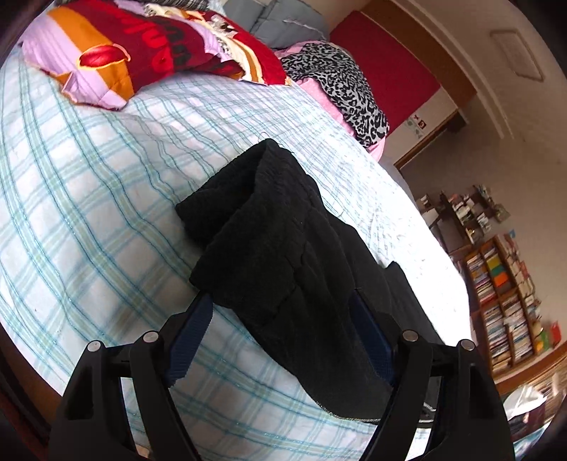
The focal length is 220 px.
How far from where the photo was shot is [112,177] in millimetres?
106

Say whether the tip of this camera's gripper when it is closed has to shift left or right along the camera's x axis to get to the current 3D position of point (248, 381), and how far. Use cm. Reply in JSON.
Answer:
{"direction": "left", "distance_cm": 2.0}

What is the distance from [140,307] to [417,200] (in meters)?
4.221

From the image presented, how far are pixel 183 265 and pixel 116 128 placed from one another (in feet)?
0.400

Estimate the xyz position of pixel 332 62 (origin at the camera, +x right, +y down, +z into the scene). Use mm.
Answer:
(314, -1025, 980)

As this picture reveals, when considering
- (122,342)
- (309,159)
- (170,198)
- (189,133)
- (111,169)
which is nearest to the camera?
(122,342)

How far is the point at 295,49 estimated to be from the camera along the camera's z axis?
103.8 centimetres

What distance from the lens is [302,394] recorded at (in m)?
0.130

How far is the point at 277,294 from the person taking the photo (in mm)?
117

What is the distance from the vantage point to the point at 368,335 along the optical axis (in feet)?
0.273

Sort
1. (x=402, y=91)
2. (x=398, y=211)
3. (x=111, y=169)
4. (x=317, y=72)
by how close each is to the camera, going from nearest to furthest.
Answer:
(x=111, y=169), (x=398, y=211), (x=317, y=72), (x=402, y=91)

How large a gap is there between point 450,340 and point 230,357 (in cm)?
63.9

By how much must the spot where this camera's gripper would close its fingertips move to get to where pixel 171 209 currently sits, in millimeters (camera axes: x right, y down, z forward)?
(-73, -51, 3)

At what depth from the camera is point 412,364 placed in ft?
0.172

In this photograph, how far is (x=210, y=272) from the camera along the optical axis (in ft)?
0.358

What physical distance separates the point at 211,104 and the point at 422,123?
4.070 meters

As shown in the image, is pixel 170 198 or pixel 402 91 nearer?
pixel 170 198

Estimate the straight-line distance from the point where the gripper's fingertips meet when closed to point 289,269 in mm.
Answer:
17

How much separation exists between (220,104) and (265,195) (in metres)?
0.241

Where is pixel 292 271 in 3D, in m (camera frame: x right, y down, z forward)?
(0.007, 0.022, 0.124)

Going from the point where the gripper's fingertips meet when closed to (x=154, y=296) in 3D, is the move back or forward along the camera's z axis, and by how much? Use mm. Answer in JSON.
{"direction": "back", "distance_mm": 29}

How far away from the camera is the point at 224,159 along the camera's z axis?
21.9 cm

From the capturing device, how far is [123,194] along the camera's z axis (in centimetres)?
10.9

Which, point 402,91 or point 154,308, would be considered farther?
point 402,91

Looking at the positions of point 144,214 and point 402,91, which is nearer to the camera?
point 144,214

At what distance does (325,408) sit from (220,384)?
91mm

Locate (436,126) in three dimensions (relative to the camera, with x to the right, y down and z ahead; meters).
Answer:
(2.779, -1.922, 2.796)
